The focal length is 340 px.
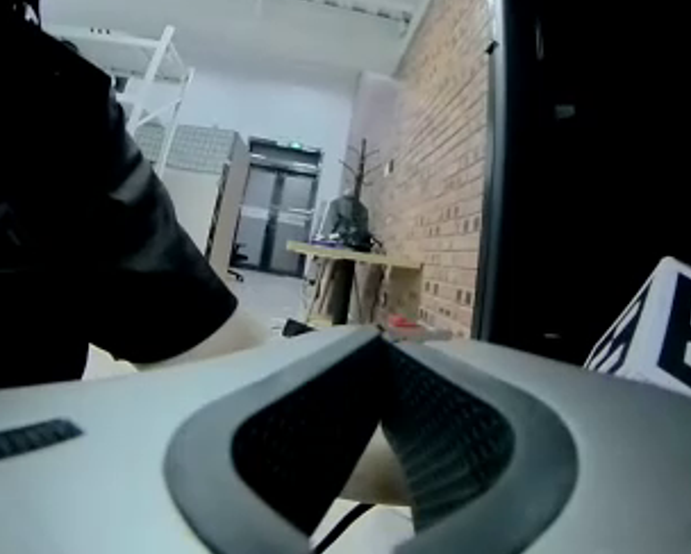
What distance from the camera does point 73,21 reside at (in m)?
2.243

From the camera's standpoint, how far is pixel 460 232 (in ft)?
3.829

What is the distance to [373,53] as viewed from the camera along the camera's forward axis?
2.532 meters

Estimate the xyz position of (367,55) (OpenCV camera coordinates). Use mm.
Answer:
(162, -1905, 2543)

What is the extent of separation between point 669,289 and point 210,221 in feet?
11.516

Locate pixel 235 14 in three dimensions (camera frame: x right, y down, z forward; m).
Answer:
(-1.048, -2.194, 2.339)

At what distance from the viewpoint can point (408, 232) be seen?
184.1 centimetres

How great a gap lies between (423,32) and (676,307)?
2.373 meters

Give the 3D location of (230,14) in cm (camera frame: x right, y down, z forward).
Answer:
(-109.1, -219.4, 233.7)

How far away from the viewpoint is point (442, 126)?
1403 millimetres

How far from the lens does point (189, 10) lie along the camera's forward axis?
229.8 centimetres

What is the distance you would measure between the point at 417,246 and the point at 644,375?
1615 millimetres

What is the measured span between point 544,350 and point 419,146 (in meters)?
1.685

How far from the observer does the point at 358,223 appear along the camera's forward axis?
2.579 meters

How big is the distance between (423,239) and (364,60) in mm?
1995

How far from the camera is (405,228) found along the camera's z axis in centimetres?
188.0

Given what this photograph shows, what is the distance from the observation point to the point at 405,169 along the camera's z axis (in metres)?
1.976

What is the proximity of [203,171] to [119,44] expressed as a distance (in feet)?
5.075
